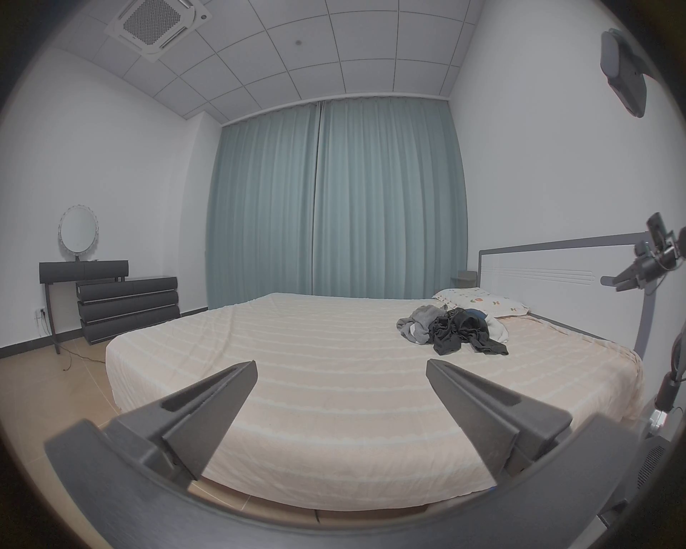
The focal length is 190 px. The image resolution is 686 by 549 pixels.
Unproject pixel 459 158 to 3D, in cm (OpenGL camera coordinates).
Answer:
(135.8, 133.6, -170.0)

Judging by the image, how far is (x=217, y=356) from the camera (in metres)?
0.490

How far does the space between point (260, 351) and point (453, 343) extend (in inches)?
27.42

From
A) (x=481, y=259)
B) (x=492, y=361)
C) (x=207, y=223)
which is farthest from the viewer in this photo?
(x=207, y=223)

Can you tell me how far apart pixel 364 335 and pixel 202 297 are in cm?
253.1

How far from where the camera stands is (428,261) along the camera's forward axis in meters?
1.835

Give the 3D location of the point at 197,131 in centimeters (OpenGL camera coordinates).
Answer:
(-200.1, 196.7, -171.9)

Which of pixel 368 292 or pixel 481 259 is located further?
pixel 368 292

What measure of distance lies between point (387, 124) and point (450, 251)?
1.668 meters

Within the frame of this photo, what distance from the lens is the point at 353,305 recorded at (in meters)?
1.326

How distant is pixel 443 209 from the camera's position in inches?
70.08

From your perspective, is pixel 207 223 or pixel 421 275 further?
pixel 207 223

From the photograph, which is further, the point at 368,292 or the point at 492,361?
the point at 368,292

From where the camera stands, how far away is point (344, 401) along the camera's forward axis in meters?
0.362

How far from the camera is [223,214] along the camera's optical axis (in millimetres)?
2174

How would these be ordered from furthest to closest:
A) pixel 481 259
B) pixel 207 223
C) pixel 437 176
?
pixel 207 223
pixel 437 176
pixel 481 259

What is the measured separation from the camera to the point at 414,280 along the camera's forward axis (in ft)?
6.067

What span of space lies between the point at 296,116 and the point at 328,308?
2.502m

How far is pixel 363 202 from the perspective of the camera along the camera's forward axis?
1890 mm

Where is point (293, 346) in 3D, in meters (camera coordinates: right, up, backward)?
(-0.172, -0.260, -0.623)

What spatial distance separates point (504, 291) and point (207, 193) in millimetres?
3544

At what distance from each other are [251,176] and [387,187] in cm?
171.7

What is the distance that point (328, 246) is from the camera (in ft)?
6.431
